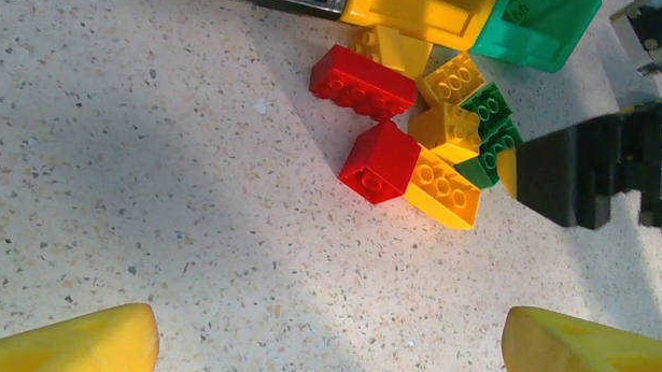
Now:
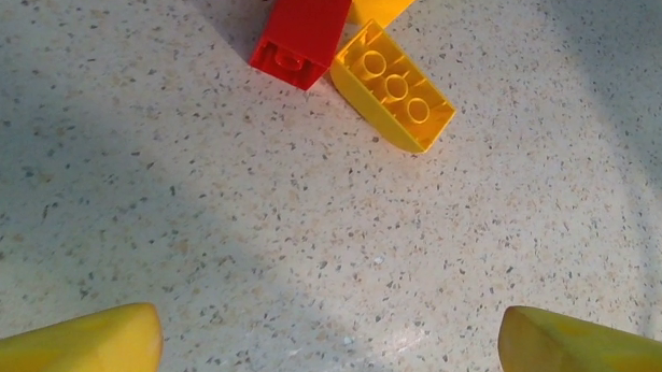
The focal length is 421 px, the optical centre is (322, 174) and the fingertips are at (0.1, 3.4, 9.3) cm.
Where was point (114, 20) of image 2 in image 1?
[250, 131]
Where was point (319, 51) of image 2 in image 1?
[396, 179]
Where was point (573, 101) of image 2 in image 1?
[550, 236]
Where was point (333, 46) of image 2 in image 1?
[406, 177]
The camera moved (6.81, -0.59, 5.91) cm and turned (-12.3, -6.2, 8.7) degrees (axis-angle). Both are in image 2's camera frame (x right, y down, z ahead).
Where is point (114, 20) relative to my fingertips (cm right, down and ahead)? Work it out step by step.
In image 1: (250, 131)
Lens distortion: small
With the camera's turn undone = (250, 131) rotated by (12.3, 6.2, -8.7) degrees = (281, 46)
Shift in x = 281 - 114 = 167 px
Pixels from centre = 281 - 322 = -41 px
Depth = (focal length × move right - pixels from centre × move ahead) / shift = (421 × 6.81 - (-41) × 5.91) / 167 = (2867.01 - (-242.31)) / 167 = 3109.32 / 167 = 18.6 cm
Right of the camera = (x - centre x) × depth / focal length = (114 - 322) × 18.6 / 421 = -9.2 cm
Down from the camera = (y - centre y) × depth / focal length = (20 - 174) × 18.6 / 421 = -6.8 cm
Offset = (right, down, depth) - fingertips = (-9.2, -6.8, 18.6) - (0.1, 3.4, 9.3) = (-9.3, -10.2, 9.3) cm
Would closing now pinch that exact spot? no
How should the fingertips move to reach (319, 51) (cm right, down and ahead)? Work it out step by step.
In image 1: (396, 179)
Lens distortion: small
With the camera's turn undone = (396, 179) rotated by (12.3, 6.2, -8.7) degrees = (439, 71)
Shift in x = 439 - 319 = 120 px
Pixels from centre = 439 - 322 = 117 px
Depth = (focal length × move right - pixels from centre × move ahead) / shift = (421 × 6.81 - 117 × 5.91) / 120 = (2867.01 - 691.47) / 120 = 2175.54 / 120 = 18.1 cm
Right of the camera = (x - centre x) × depth / focal length = (319 - 322) × 18.1 / 421 = -0.1 cm
Down from the camera = (y - centre y) × depth / focal length = (51 - 174) × 18.1 / 421 = -5.3 cm
Offset = (right, down, depth) - fingertips = (-0.1, -5.3, 18.1) - (0.1, 3.4, 9.3) = (-0.2, -8.7, 8.8) cm
Would closing now pinch that exact spot? no
